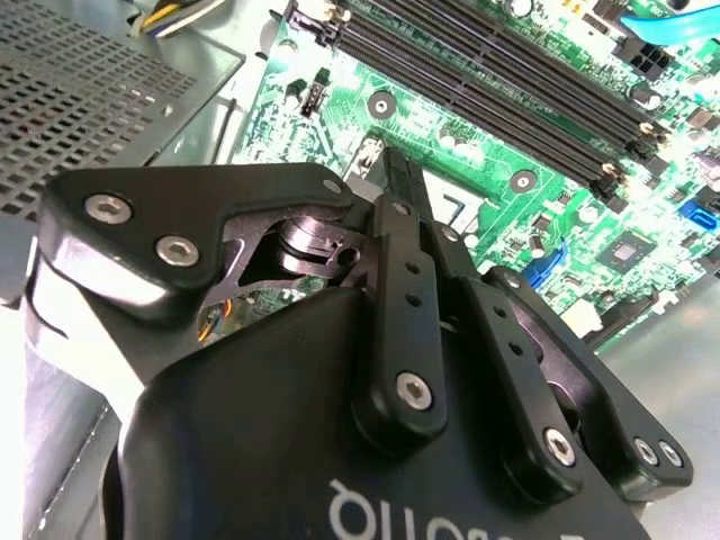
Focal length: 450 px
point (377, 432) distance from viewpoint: 2.7 inches.
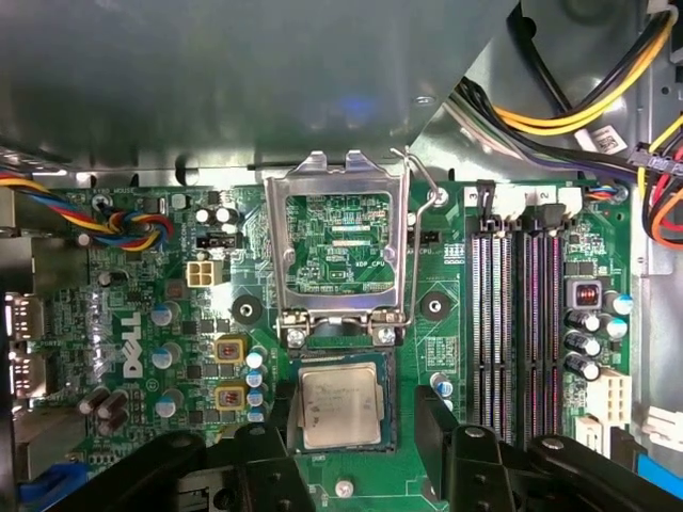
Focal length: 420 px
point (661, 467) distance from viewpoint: 5.7 inches.
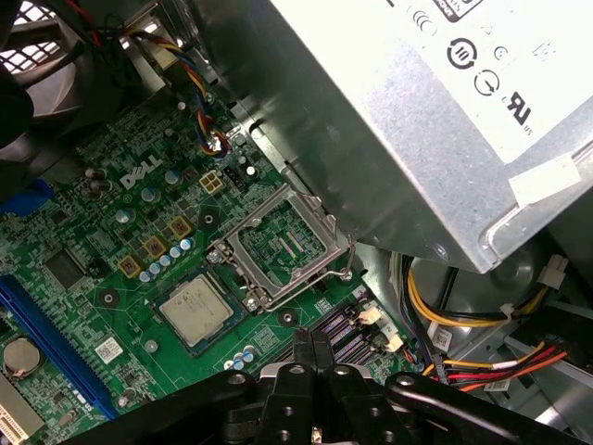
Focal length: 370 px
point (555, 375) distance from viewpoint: 7.6 inches.
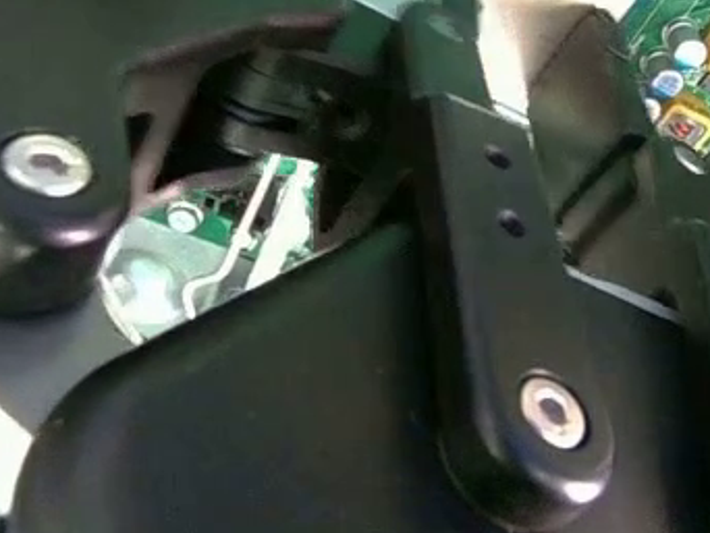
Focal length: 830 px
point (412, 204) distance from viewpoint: 3.7 inches.
